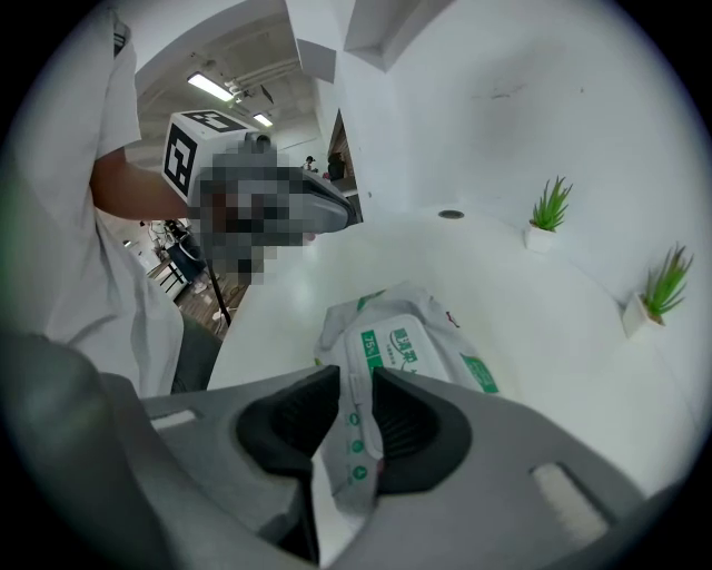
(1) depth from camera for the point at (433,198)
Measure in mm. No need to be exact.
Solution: 598 mm
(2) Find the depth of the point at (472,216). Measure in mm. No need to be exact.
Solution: 362 mm
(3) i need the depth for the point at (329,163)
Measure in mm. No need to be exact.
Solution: 2403 mm
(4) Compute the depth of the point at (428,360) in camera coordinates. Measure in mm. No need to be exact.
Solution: 111 mm
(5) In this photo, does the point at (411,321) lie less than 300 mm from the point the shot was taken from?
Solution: yes
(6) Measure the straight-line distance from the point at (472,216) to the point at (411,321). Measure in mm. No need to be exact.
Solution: 393 mm
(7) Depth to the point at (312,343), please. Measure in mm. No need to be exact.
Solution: 194 mm
